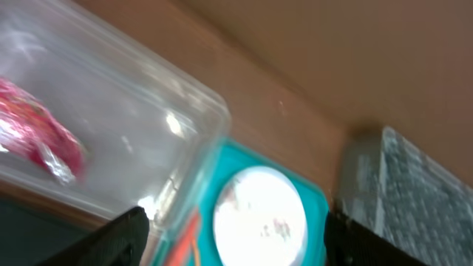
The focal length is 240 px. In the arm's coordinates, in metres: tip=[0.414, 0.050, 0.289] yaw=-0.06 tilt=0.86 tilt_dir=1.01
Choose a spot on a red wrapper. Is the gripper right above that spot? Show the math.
Red wrapper: at (35, 137)
Spot straight below the gripper: (136, 204)
Gap right in the image: about -0.127 m
Gap up in the image: about 0.078 m
Image right, in the arm's axes = (cos(yaw), sin(yaw)) = (cos(-0.06), sin(-0.06)) = (0.998, -0.060)
Image up, in the arm's axes = (-sin(yaw), cos(yaw)) = (0.060, 0.998)
Move = gap right * image right + gap up * image up = -0.127 * (0.998, -0.060) + 0.078 * (0.060, 0.998) = (-0.122, 0.085) m
Target = tip + move = (0.414, 0.050) + (-0.122, 0.085) = (0.292, 0.135) m
Distance to move = sqrt((-0.122)^2 + 0.085^2) = 0.149 m
Lined up (within 0.02 m)? 0.149 >= 0.02, so no
